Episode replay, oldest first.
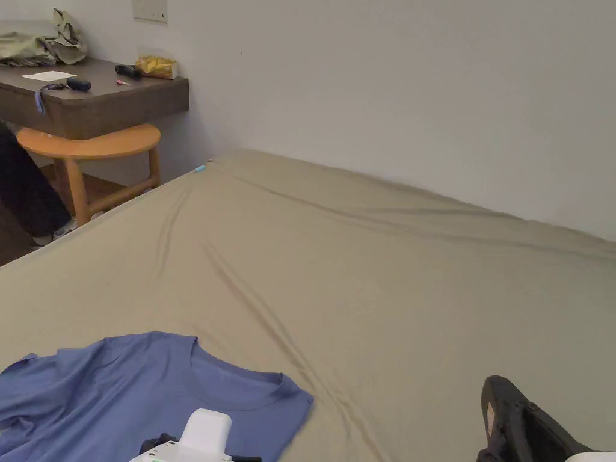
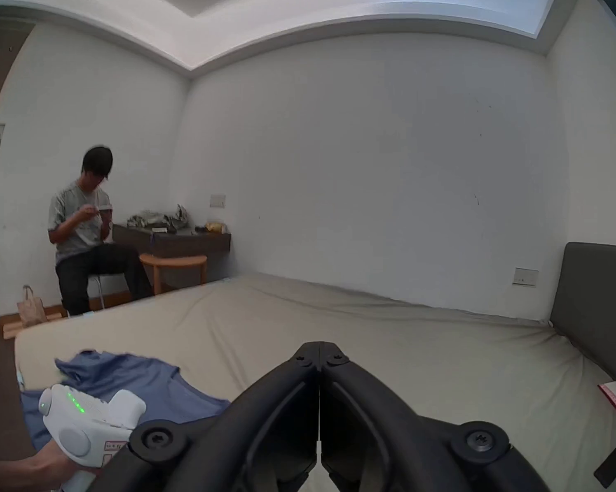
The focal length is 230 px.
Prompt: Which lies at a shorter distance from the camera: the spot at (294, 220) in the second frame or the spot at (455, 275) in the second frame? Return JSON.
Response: {"estimate": "spot at (455, 275) in the second frame"}

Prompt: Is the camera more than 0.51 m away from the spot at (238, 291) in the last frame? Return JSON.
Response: {"estimate": true}

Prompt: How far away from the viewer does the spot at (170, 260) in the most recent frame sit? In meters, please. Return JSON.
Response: {"estimate_m": 1.2}

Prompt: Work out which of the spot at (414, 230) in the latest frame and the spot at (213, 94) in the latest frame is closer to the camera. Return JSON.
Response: {"estimate": "spot at (414, 230) in the latest frame"}

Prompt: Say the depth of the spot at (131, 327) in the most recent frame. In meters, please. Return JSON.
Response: {"estimate_m": 0.6}

